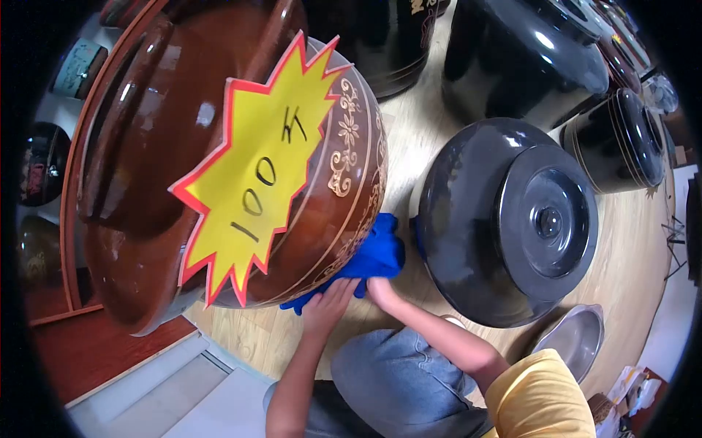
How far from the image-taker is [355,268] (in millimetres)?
330

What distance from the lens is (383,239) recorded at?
13.83 inches

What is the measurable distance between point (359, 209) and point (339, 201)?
3.3 centimetres

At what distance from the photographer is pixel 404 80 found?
470 mm

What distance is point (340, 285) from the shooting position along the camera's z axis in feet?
1.101

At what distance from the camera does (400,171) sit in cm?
54.1

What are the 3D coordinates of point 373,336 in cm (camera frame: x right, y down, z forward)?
(2.0, 16.1, 31.5)

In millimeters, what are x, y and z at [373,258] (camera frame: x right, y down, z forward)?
(19, 41, 336)

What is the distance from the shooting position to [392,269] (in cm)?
35.0

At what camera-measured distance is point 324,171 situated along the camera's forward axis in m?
0.184

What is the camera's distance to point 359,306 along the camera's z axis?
55.9cm

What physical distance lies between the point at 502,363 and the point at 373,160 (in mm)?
352

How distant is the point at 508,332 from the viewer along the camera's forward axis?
1.652ft

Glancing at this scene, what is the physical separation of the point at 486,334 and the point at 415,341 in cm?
34.4

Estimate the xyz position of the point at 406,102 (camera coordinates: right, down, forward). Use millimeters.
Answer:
(122, -345, 528)
